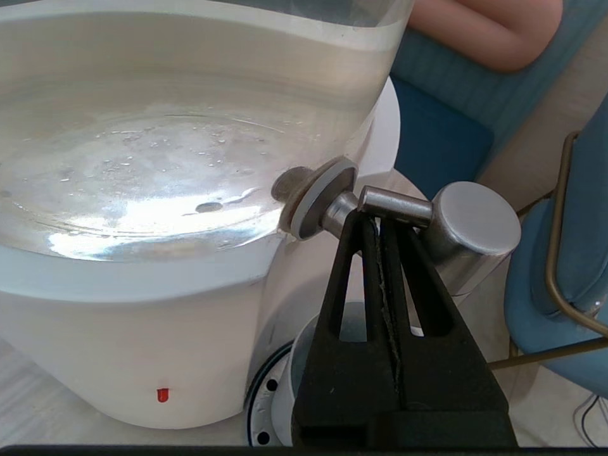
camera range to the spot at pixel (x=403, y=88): 116 cm
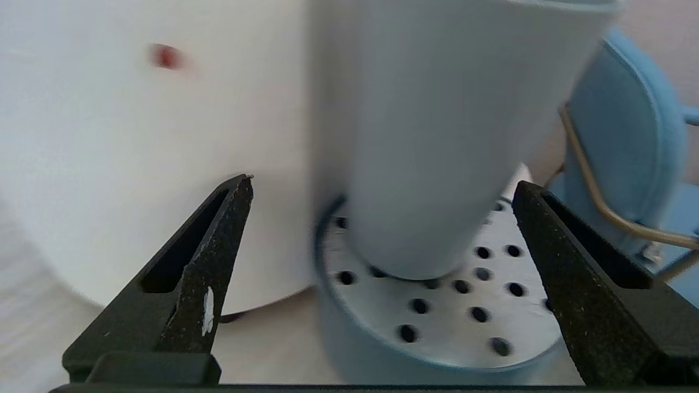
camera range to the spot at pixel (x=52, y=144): 12 cm
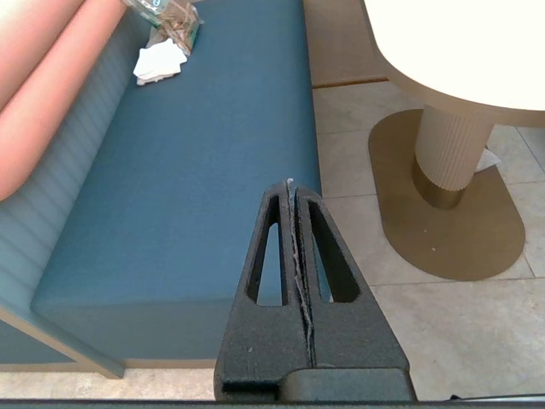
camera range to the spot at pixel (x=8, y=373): 98 cm
